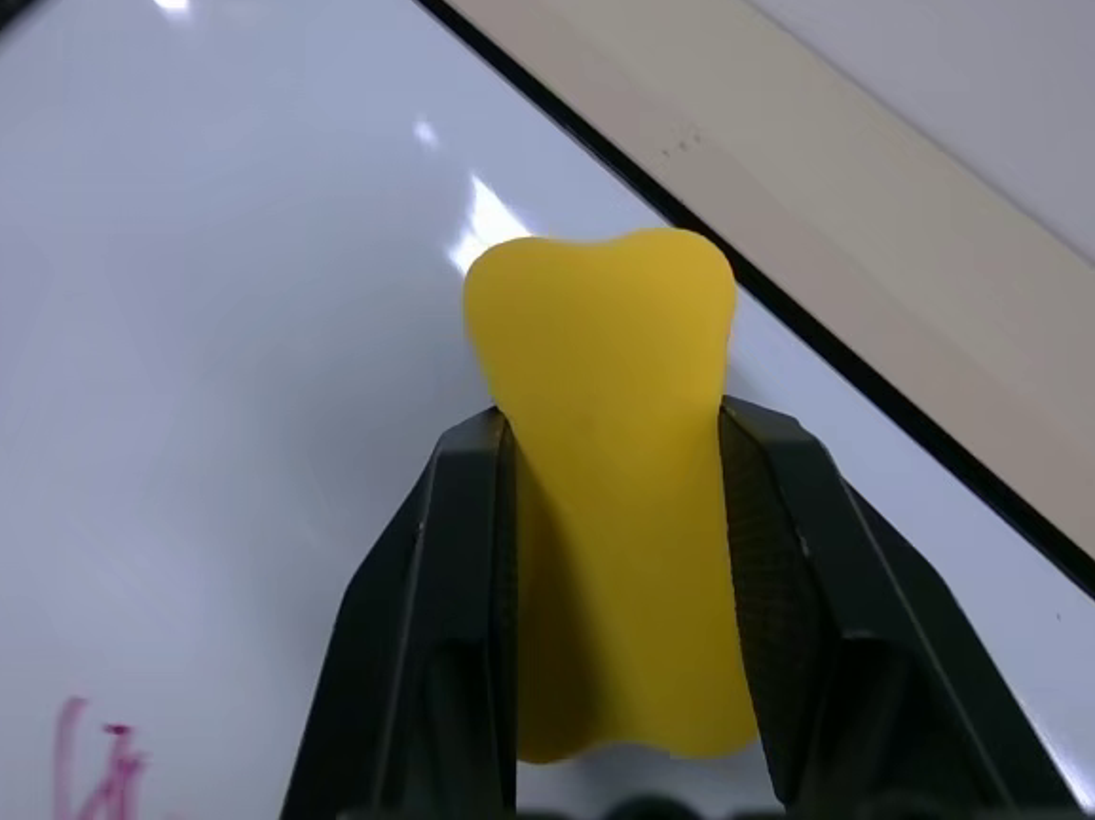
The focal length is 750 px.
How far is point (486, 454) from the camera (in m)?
0.080
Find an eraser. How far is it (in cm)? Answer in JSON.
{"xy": [606, 365], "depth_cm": 9.5}
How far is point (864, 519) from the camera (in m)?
0.070
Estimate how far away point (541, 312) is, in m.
0.098
